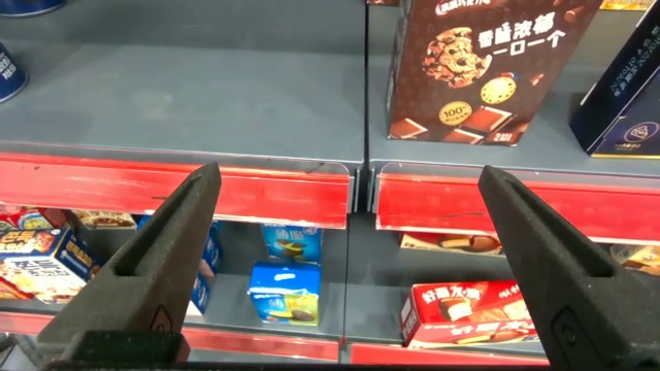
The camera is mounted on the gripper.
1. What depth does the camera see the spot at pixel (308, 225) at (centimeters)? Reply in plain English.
The spot at pixel (308, 225) has a depth from the camera of 24.6 cm.
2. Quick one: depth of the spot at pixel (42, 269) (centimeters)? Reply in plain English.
Along the camera's viewing axis, the spot at pixel (42, 269) is 49.2 cm out.
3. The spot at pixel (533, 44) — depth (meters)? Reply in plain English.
From the viewpoint of this photo, the spot at pixel (533, 44) is 0.183 m away.
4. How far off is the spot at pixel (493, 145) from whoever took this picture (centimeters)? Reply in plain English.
The distance between the lens and the spot at pixel (493, 145) is 24.0 cm.
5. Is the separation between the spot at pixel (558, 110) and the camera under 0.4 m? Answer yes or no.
yes
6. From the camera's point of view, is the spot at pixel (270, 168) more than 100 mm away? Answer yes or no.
yes
